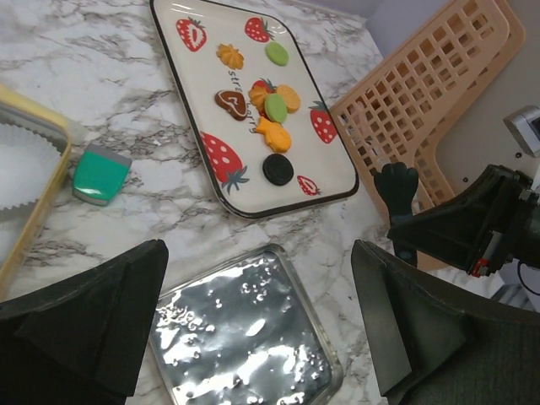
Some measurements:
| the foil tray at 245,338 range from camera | 34.9 cm |
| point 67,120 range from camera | 32.2 cm |
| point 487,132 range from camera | 48.5 cm |
